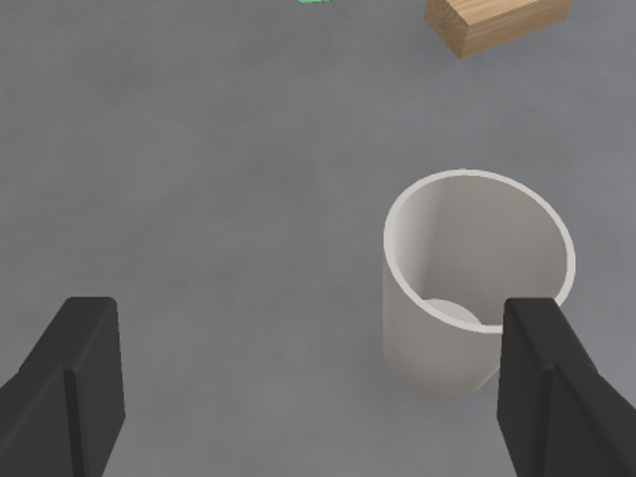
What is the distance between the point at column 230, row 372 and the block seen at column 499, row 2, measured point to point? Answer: 26.4cm.
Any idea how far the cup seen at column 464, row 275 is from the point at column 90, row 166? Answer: 19.5cm.
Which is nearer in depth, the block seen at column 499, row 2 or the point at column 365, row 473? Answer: The point at column 365, row 473.
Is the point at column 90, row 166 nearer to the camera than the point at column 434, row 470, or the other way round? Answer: The point at column 434, row 470.
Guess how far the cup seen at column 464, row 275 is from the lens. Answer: 39.8cm.
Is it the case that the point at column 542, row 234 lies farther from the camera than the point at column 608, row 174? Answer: No.
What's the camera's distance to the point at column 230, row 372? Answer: 39.0cm.
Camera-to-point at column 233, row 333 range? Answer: 40.1cm.
